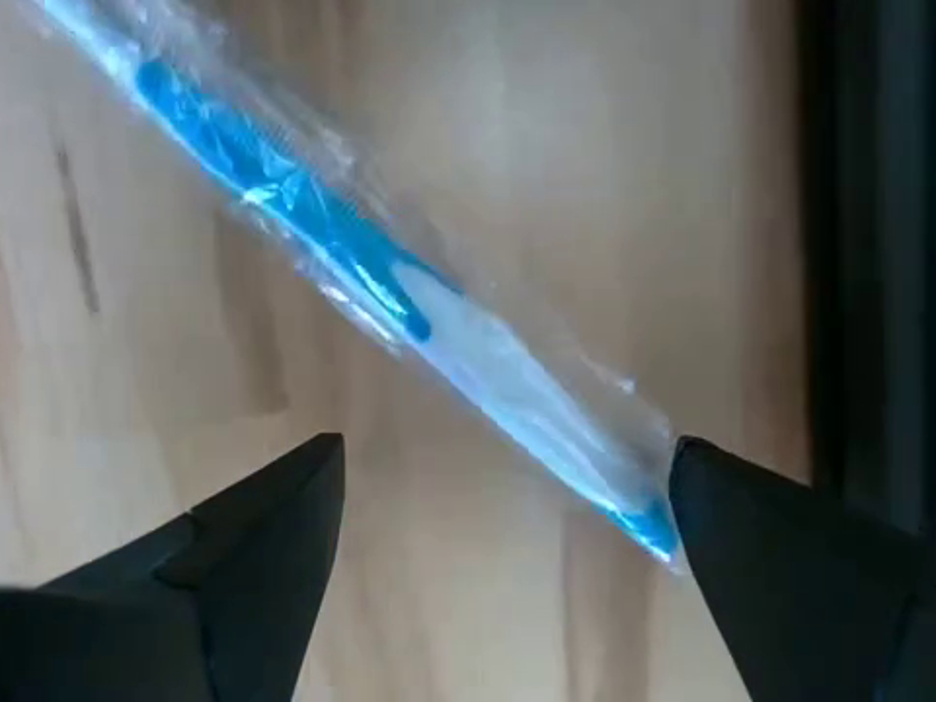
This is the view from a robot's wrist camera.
Lateral shift needed to align the end effector with the blue toothbrush at (648, 517)?
2.7 cm right.

How far to go forward till I'm level with the blue toothbrush at (648, 517)?
0.5 cm.

